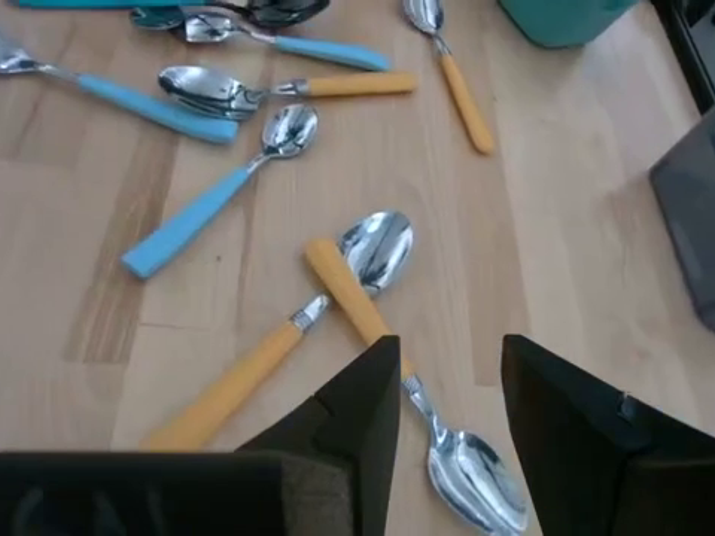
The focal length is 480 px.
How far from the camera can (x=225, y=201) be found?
0.928 feet

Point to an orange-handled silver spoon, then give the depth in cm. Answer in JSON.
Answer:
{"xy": [347, 282], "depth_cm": 27.5}

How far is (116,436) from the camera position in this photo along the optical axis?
0.219m

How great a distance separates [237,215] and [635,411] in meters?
0.251

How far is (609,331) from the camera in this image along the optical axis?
337 millimetres

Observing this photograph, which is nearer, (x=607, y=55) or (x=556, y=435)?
(x=556, y=435)

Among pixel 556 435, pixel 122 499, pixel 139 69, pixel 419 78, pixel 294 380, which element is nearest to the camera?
pixel 122 499

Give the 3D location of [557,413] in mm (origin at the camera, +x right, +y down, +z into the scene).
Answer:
(31, 23, 72)

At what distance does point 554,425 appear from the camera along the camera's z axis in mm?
74

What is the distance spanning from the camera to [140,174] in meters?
0.278

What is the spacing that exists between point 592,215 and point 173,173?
31.9 cm

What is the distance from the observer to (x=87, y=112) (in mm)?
285

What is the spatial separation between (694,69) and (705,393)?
1.417 ft

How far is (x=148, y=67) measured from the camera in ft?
1.026

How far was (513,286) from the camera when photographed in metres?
0.327

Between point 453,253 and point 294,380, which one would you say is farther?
point 453,253

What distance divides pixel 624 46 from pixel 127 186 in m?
0.562

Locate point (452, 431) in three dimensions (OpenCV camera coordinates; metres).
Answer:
(0.052, 0.090, 0.261)
